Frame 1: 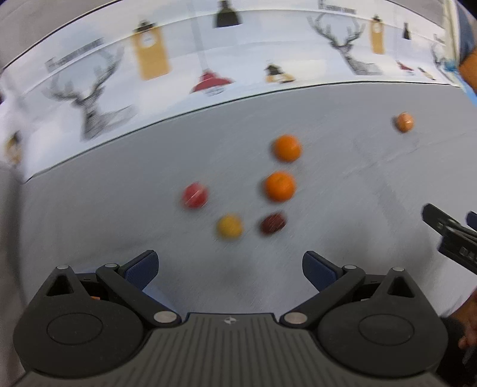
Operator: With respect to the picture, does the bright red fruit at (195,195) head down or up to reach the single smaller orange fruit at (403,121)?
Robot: up
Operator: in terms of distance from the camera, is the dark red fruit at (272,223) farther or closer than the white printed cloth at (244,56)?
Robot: closer
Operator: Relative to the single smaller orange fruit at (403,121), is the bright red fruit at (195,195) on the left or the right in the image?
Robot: left
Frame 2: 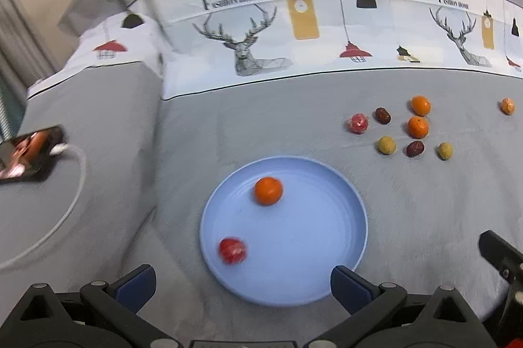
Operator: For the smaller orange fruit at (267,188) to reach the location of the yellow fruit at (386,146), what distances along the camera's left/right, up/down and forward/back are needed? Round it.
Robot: right: 0.18 m, up: 0.07 m, forward: 0.02 m
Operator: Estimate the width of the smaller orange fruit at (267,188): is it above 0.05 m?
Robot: no
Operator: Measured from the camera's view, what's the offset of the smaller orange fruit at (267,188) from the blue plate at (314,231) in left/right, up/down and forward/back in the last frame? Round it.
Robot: left: 0.06 m, up: 0.05 m, forward: 0.02 m
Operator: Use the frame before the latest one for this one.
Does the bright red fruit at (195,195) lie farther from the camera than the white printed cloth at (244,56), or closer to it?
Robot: closer
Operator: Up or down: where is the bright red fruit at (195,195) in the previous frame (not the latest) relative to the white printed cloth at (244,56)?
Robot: down
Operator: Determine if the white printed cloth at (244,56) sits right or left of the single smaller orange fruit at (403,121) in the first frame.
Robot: left
